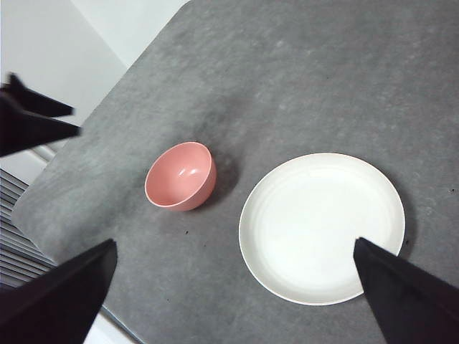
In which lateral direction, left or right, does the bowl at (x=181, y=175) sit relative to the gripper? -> To reach the bowl, the hand has to go left.
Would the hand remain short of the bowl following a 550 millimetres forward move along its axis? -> nope
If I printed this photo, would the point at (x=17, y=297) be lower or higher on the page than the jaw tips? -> The point at (x=17, y=297) is lower in the photo.
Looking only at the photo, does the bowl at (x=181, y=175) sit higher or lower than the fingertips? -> In the photo, the bowl at (x=181, y=175) appears higher than the fingertips.
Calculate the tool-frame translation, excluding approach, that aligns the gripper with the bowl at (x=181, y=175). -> The alignment correction needed for the bowl at (x=181, y=175) in the end effector's frame is 92 millimetres to the left and 134 millimetres down.
